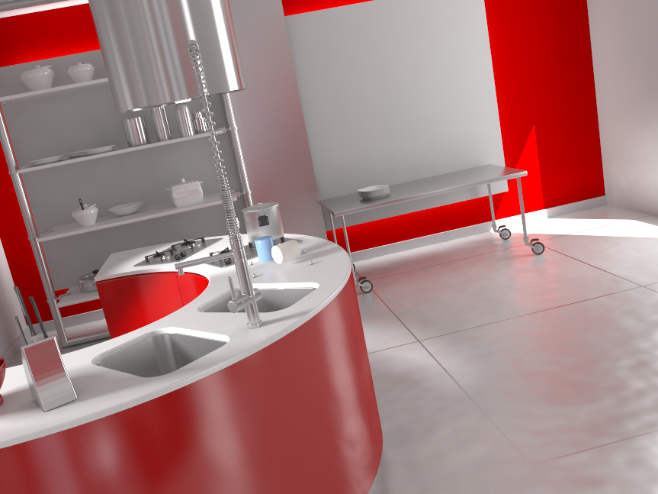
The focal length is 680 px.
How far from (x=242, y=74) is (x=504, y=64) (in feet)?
11.8

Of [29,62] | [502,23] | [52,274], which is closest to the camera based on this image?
[29,62]

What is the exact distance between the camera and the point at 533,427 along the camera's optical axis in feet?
9.69

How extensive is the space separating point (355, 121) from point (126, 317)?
9.66 ft

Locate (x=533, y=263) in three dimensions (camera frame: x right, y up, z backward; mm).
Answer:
(1575, -124, -5219)

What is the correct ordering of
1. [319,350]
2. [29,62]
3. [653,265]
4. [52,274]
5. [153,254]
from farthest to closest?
[52,274] > [29,62] > [653,265] > [153,254] > [319,350]

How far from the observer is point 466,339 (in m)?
4.02

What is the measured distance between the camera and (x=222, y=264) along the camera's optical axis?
3.15 m

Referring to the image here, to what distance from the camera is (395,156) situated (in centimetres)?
584

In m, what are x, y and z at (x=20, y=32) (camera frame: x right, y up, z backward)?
(-2.48, 1.72, -5.43)

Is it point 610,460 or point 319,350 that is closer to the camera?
point 319,350

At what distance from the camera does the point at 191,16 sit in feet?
9.85

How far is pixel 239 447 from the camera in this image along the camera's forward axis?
2.00 meters

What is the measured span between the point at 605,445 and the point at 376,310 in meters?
2.28

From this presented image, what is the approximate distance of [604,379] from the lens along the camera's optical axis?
324 centimetres

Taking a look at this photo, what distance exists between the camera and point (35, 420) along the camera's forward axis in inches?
70.3

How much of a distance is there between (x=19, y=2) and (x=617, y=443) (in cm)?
469

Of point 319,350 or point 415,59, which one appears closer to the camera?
point 319,350

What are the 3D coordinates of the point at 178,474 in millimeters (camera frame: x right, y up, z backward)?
(-422, -635, -1887)

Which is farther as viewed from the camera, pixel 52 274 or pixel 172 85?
pixel 52 274

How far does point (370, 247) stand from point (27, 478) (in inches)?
186

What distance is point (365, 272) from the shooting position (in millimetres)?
5831

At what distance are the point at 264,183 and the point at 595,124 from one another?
127 inches
